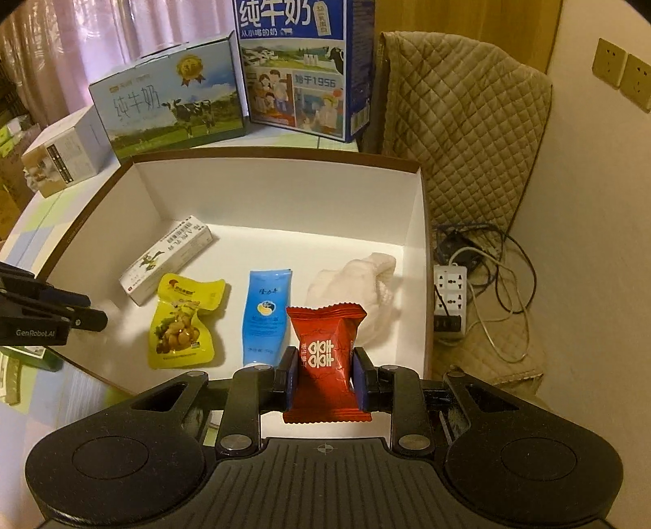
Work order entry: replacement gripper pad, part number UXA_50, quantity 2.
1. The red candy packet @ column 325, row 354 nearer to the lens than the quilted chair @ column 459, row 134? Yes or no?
Yes.
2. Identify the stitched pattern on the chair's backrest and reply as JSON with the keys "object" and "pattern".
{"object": "chair backrest", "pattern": "diamond quilting"}
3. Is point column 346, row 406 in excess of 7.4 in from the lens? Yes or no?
No.
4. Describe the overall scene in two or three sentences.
A black robotic gripper holds a red packet over a large white box with brown edges, which contains a yellow pouch, a blue tube, a small white carton and a crumpled whitish item. Milk cartons and other boxes stand on the checked tablecloth behind it. To the right, a padded chair holds a power strip and tangled cables beside a plain wall.
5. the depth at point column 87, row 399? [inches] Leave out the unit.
10
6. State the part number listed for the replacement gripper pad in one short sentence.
The part number is UXA_50.
